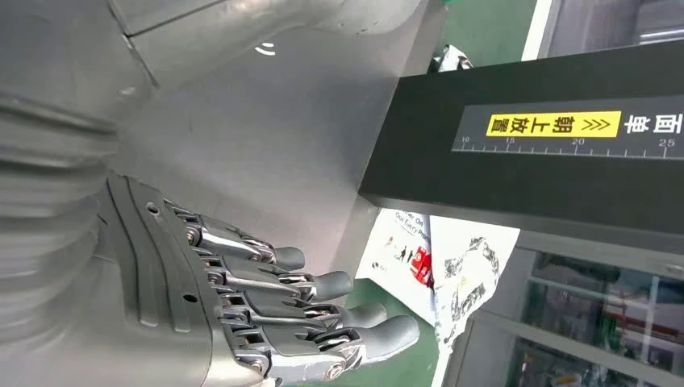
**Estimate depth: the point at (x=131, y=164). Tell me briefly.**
The estimated depth of the point at (x=131, y=164) from the camera is 209 millimetres.

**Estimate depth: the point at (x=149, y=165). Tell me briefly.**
The estimated depth of the point at (x=149, y=165) from the camera is 217 millimetres.

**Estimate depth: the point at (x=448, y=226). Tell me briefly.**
The estimated depth of the point at (x=448, y=226) from the camera is 388 millimetres.

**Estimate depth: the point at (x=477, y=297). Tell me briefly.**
The estimated depth of the point at (x=477, y=297) from the camera is 435 millimetres.

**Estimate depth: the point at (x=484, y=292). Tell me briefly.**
The estimated depth of the point at (x=484, y=292) from the camera is 444 millimetres.

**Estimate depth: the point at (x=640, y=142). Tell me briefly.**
The estimated depth of the point at (x=640, y=142) from the camera is 227 millimetres.

